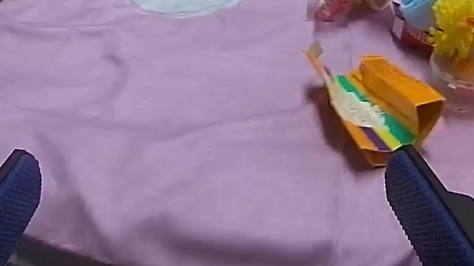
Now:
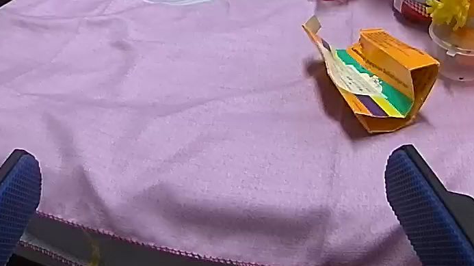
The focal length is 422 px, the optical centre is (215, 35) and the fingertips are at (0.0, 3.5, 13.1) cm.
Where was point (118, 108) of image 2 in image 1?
[113, 128]
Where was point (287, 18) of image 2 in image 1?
[285, 38]
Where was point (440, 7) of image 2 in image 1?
[443, 38]
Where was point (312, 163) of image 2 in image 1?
[314, 196]
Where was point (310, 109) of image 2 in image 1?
[312, 138]
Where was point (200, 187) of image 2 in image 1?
[201, 219]
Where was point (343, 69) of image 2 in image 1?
[345, 98]
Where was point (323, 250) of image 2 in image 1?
out of view
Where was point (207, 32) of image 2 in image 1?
[203, 49]
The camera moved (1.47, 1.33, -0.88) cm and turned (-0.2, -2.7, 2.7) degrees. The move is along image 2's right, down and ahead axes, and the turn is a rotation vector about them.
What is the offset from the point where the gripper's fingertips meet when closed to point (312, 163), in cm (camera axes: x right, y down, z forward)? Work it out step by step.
Same point in image 1: (314, 196)
Lens distortion: too large to triangulate
Depth by eye ≈ 21.5 cm
Right of the camera ≈ 5.2 cm
Down from the camera ≈ 6.9 cm
From the fingertips = (right, down, depth) - fingertips = (5.2, 6.9, 21.5) - (0.0, 3.5, 13.1) = (5.2, 3.4, 8.4) cm
Between the fingers? no
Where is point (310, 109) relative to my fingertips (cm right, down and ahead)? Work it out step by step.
Same point in image 1: (312, 138)
Lens distortion: small
Without the rotation = (312, 138) rotated by (0.2, 2.7, -2.7) degrees = (338, 132)
Shift in x = 338 - 310 = 28 px
Pixels from centre = 338 - 215 = 123 px
Depth = (focal length * move right - pixels from centre * move ahead) / shift = (422 * 1.47 - 123 * (-0.88)) / 28 = (620.34 - (-108.24)) / 28 = 728.58 / 28 = 26.0 cm
Right of the camera ≈ 6.1 cm
Down from the camera ≈ 4.7 cm
From the fingertips = (right, down, depth) - fingertips = (6.1, 4.7, 26.0) - (0.0, 3.5, 13.1) = (6.1, 1.2, 12.9) cm
Between the fingers? no
